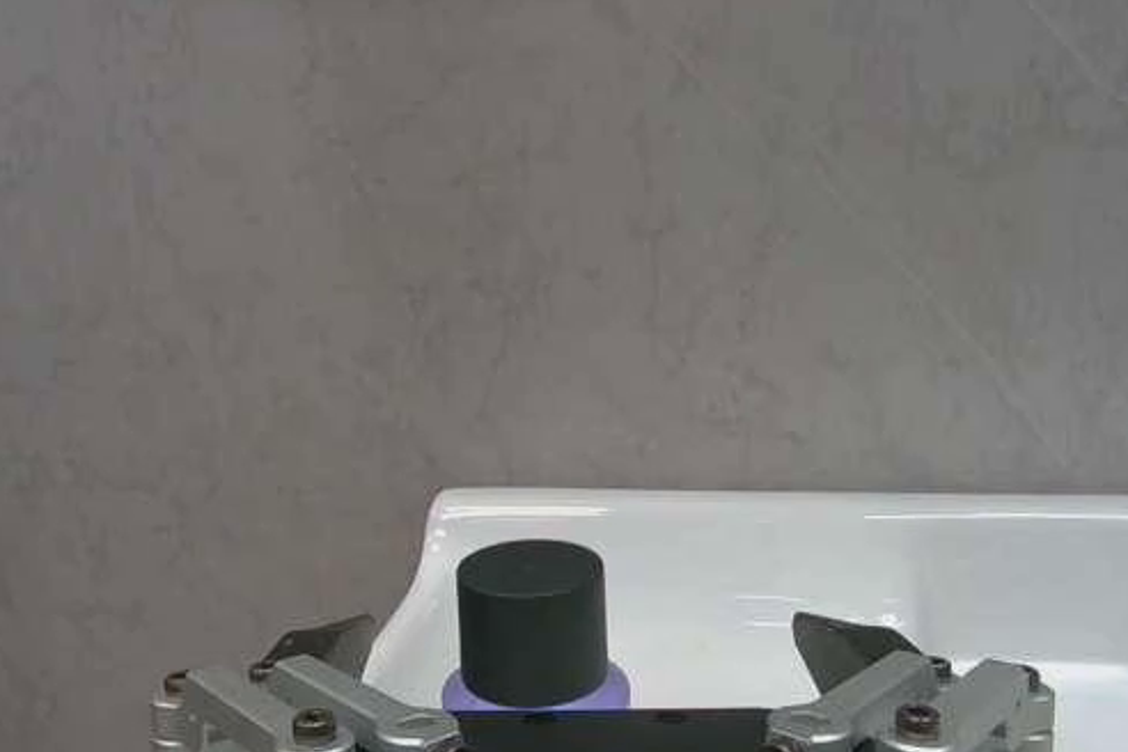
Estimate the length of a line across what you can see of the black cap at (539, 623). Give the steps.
Actual size ≈ 3.1 cm
Endpoints: (458, 627), (603, 621)
Size in pixels = √((603 − 458)² + (627 − 621)²) = 145 px
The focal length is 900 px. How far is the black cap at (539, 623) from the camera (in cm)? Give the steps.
Depth = focal length × actual size / size in pixels = 900 × 3.1 / 145 = 19.2 cm
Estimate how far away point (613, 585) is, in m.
0.40
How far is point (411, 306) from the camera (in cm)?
42.1
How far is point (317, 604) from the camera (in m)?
0.47
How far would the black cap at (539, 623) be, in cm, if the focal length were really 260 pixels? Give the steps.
Depth = focal length × actual size / size in pixels = 260 × 3.1 / 145 = 5.6 cm
